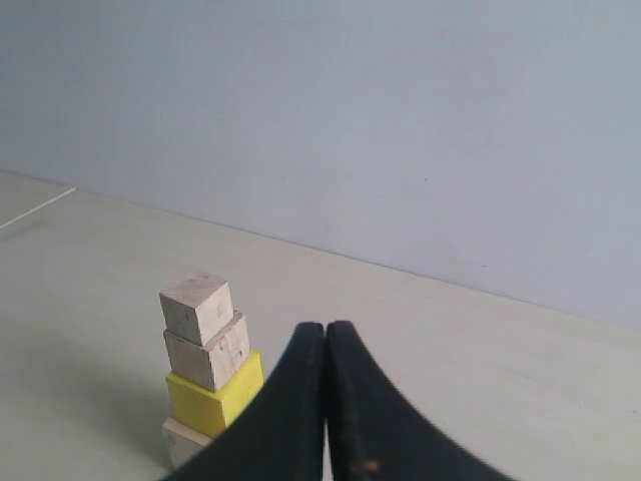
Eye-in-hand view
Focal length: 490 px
* **pixel (269, 192) observed depth:** 84 centimetres.
* **depth to pixel (251, 432):** 7 centimetres.
* **line length pixel (262, 157) to pixel (251, 432):** 76 centimetres.
* **farther from camera (pixel (323, 220) vs pixel (535, 100)):** Pixel (323, 220).
* **distance from camera to pixel (443, 460):** 6 centimetres.
* **viewer distance to pixel (262, 157):** 81 centimetres.
